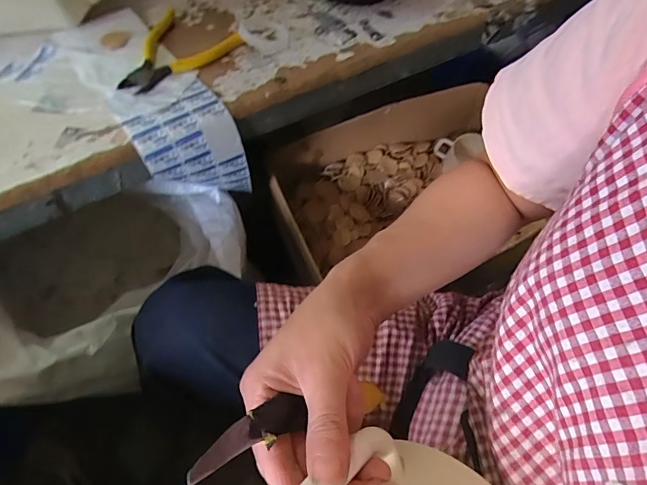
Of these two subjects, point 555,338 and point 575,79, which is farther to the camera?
point 575,79

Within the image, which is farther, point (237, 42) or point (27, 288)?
point (27, 288)

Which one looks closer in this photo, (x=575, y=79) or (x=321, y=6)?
(x=575, y=79)

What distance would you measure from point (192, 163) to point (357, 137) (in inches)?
14.18

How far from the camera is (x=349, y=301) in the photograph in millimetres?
280

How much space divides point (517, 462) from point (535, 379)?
0.171 ft

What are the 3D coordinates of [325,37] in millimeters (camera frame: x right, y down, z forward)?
(1, -269, 550)

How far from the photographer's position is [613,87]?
25.3 centimetres

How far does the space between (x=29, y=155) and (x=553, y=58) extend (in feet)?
1.537

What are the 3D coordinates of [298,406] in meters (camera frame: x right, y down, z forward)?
(-0.015, 0.095, 0.241)

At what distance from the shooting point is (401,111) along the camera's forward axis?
737 mm

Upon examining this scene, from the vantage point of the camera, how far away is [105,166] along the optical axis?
41.2 centimetres

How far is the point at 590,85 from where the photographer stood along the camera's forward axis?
0.266 metres

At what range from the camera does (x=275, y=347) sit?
255 mm

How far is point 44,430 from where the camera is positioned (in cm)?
68.8

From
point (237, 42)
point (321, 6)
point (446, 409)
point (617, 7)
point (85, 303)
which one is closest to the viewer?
point (617, 7)

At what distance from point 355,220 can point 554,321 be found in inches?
20.15

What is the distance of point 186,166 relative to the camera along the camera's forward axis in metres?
0.460

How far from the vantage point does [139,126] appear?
431 millimetres

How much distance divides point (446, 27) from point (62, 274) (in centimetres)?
69.9

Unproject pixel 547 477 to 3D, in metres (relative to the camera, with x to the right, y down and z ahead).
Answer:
(0.131, 0.138, 0.250)

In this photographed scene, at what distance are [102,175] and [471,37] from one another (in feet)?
1.729

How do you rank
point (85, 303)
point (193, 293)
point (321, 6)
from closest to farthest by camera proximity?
1. point (193, 293)
2. point (321, 6)
3. point (85, 303)
